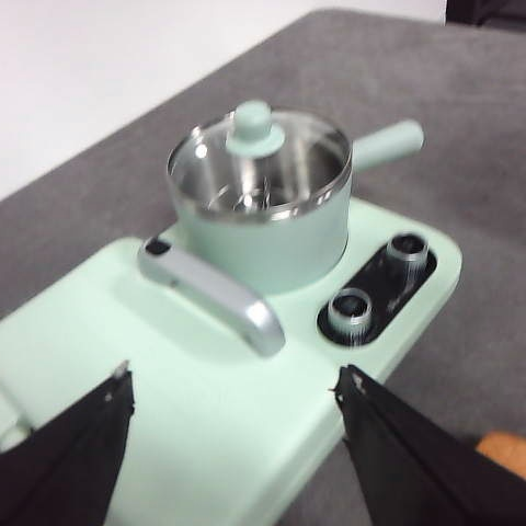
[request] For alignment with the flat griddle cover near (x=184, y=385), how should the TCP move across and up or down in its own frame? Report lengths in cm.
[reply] left by 3.6 cm; down by 12.5 cm
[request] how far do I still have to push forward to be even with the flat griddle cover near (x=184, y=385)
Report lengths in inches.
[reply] roughly 7.2 in
